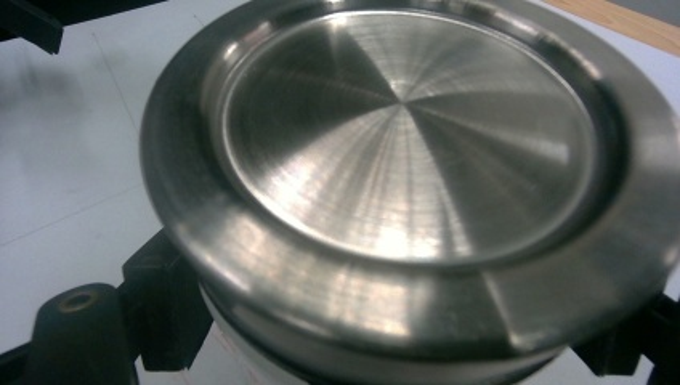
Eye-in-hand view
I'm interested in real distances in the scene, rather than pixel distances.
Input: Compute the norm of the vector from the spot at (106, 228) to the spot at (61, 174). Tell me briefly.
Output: roughly 64 mm
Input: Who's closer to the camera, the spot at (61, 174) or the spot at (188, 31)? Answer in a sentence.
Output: The spot at (61, 174) is closest.
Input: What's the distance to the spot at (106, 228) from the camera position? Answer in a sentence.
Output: I'd say 203 mm.
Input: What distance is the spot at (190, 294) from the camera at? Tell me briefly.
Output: Close to 78 mm.
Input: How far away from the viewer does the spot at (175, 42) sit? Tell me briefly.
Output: About 325 mm.
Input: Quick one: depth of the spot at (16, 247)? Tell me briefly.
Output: 197 mm or so.
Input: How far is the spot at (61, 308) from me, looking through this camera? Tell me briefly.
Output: Around 65 mm.
